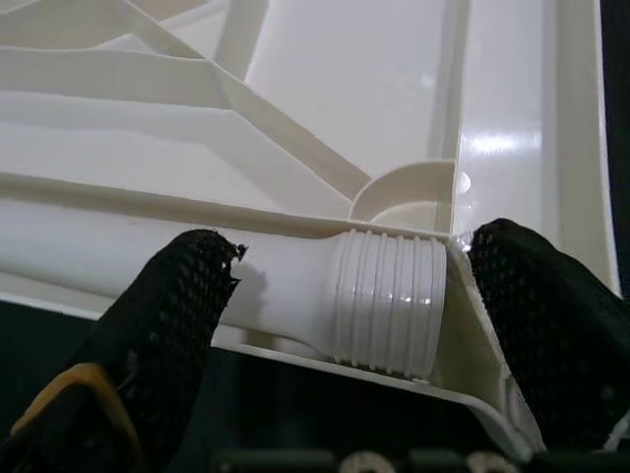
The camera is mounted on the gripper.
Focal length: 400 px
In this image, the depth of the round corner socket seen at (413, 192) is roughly 12.7 centimeters.
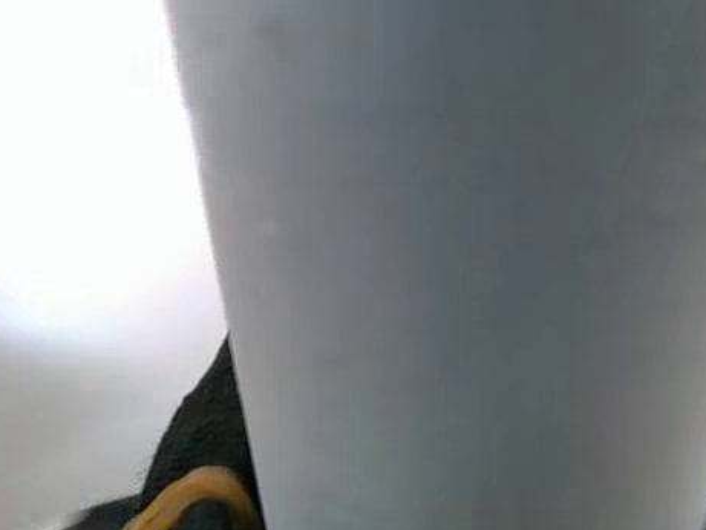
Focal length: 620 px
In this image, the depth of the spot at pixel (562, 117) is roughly 4.2 centimeters.
